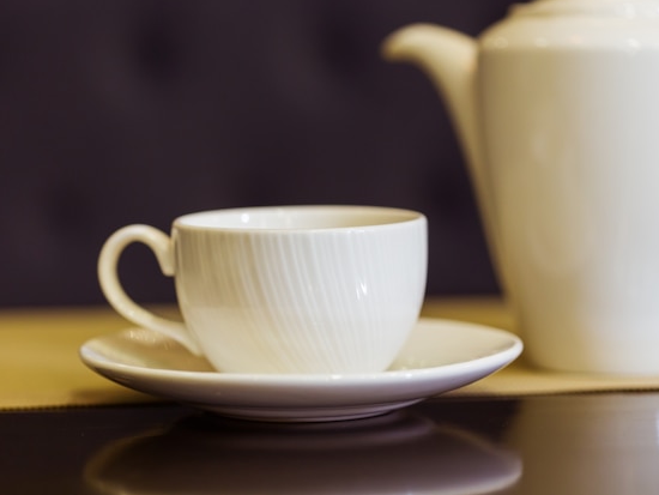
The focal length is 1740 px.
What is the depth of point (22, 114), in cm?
97.9
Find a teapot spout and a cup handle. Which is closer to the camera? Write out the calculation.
Teapot spout: at (458, 98), depth ≈ 72.1 cm
Cup handle: at (121, 295), depth ≈ 63.5 cm
Compare the depths: 63.5 < 72.1
Closer to the camera: cup handle
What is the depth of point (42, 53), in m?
0.976
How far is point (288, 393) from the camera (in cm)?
54.9
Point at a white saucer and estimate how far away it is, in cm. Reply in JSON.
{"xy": [306, 393], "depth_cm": 54.9}
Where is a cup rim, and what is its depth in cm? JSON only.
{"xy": [297, 210], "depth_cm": 65.6}
